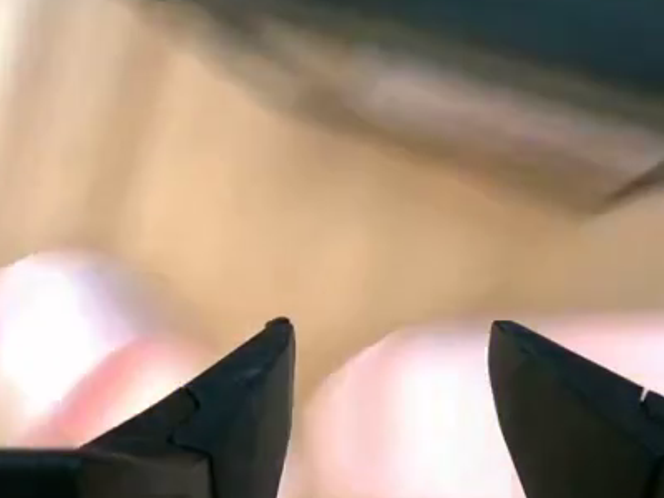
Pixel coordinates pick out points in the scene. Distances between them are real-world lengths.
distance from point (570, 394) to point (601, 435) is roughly 0.5 inches
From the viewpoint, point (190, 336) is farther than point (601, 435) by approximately 11.6 inches.
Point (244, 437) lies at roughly 2.7 inches from the camera.
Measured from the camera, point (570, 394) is 2.9 inches away.
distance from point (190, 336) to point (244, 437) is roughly 11.9 inches
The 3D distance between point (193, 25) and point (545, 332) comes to 12.0 inches.
